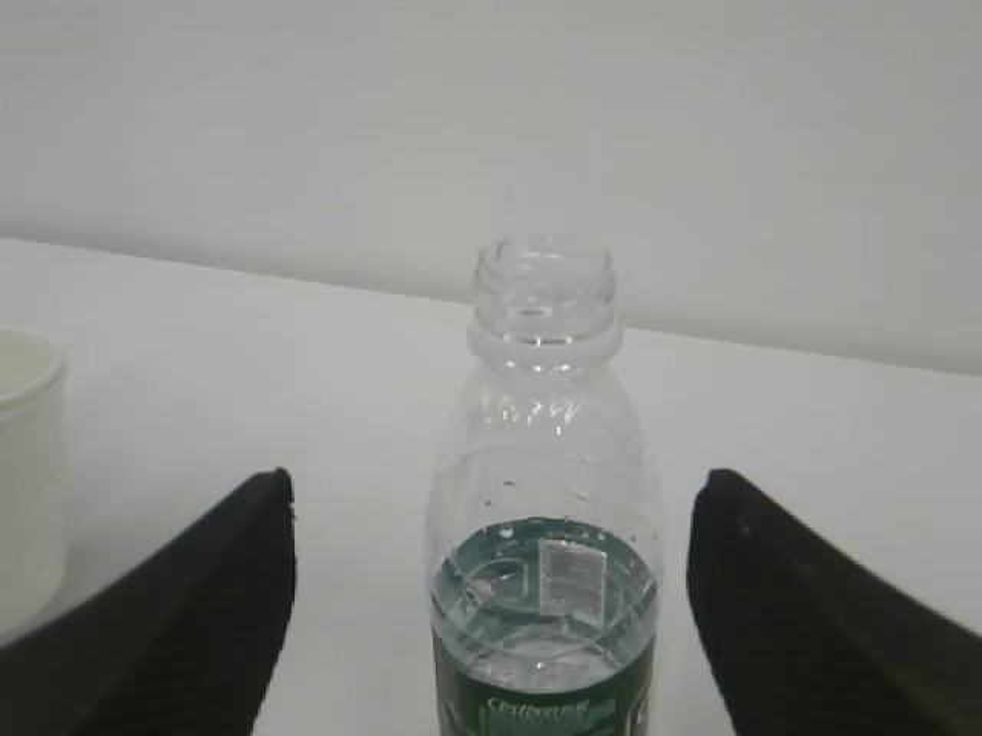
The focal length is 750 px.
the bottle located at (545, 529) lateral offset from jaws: 17mm right
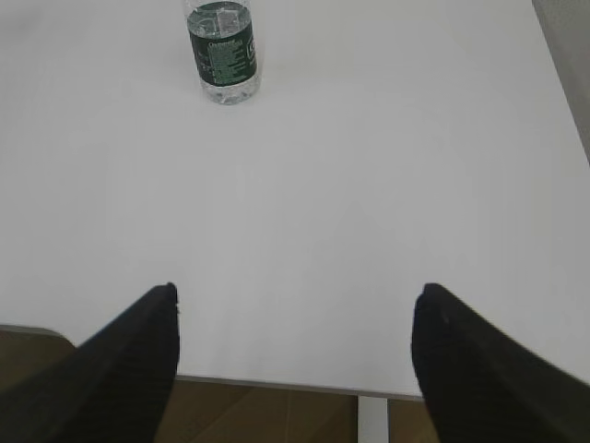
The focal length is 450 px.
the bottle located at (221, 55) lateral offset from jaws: 58mm left
